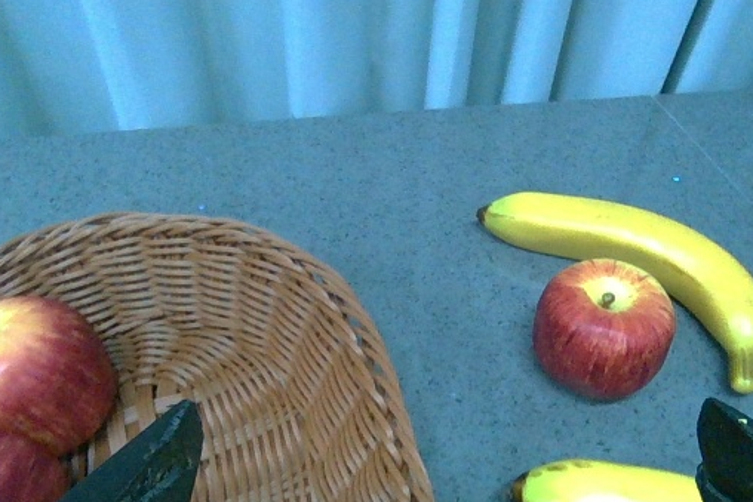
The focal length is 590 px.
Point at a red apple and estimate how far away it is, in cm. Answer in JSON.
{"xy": [604, 322], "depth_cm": 27.9}
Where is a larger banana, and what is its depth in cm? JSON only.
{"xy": [565, 225], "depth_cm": 37.5}
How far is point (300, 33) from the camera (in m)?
0.449
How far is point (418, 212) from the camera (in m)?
0.421
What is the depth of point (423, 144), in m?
0.483
